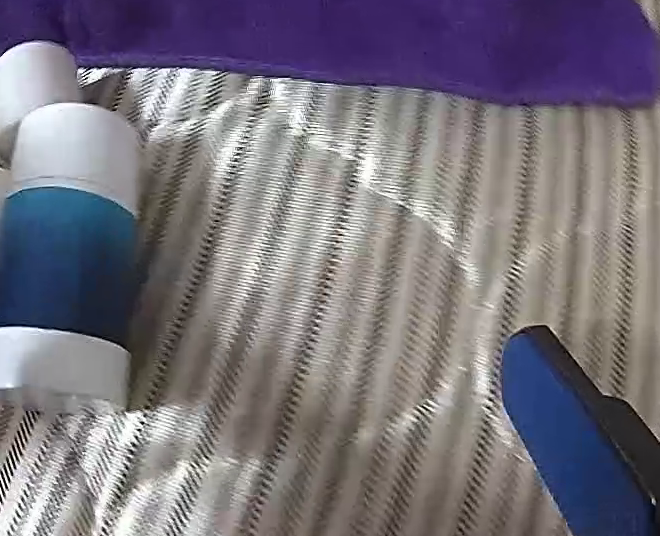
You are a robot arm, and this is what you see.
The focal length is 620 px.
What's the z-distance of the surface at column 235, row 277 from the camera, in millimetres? Roughly 158 mm
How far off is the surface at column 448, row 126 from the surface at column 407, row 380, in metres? Roughly 0.072 m
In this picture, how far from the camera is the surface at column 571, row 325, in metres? Roughly 0.148 m
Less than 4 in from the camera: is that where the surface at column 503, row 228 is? No
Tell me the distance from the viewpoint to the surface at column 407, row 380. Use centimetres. Roughly 14.6 cm
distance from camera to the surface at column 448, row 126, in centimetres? Roughly 17.0 cm
